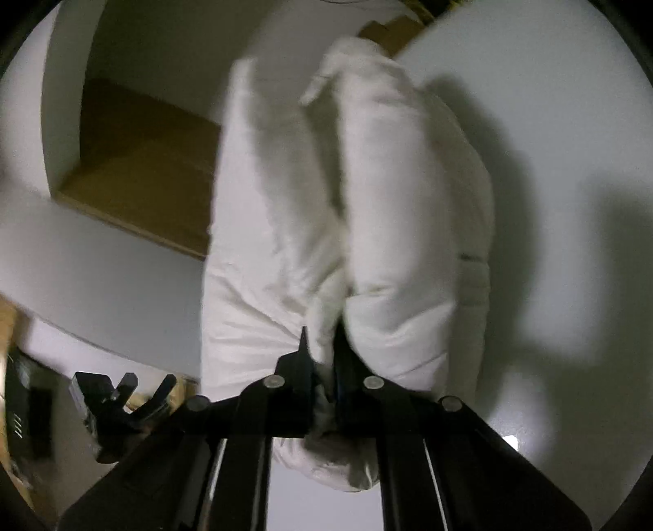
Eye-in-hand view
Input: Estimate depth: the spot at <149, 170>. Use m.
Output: 0.963 m
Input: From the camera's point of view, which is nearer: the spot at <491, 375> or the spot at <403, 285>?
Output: the spot at <403, 285>
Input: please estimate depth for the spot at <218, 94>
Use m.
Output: 1.407 m
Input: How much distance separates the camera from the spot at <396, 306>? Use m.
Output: 0.079 m
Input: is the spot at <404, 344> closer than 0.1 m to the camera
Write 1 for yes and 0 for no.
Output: 1
